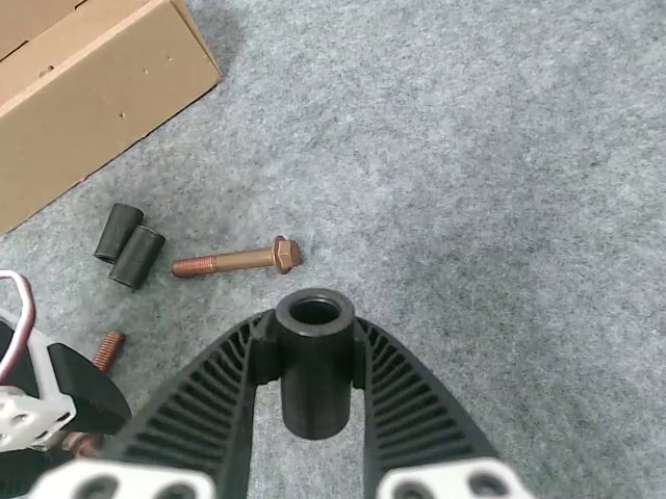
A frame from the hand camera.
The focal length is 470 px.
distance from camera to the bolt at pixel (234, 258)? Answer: about 255 millimeters
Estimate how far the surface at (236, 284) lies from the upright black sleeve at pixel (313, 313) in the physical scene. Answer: about 138 millimeters
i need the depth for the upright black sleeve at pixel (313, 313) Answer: about 131 millimeters
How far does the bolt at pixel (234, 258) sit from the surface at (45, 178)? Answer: about 151 millimeters
